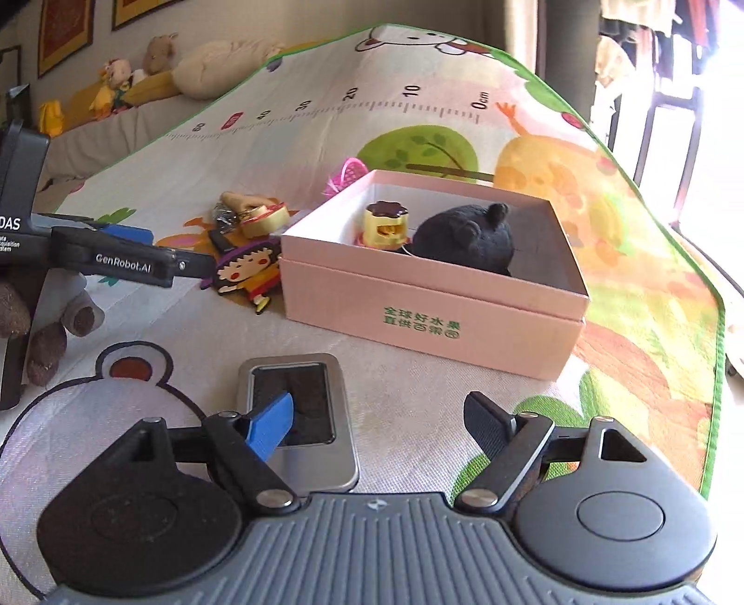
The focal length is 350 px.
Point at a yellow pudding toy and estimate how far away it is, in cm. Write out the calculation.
Location: (385, 226)
Edge pixels: (363, 222), (407, 228)
Span in the image = √((407 − 363)² + (228 − 222)²) = 44 px
Physical span ≈ 4.4 cm
Depth = focal length × physical span / span in the image = 350 × 4.4 / 44 = 35.0 cm
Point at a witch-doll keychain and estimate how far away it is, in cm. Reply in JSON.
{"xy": [244, 272], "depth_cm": 28.7}
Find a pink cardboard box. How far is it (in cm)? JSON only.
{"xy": [432, 298], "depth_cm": 20.4}
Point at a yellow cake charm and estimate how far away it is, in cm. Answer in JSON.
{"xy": [264, 218], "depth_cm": 33.6}
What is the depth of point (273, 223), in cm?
33.8
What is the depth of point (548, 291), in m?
0.18
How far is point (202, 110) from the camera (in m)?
0.65
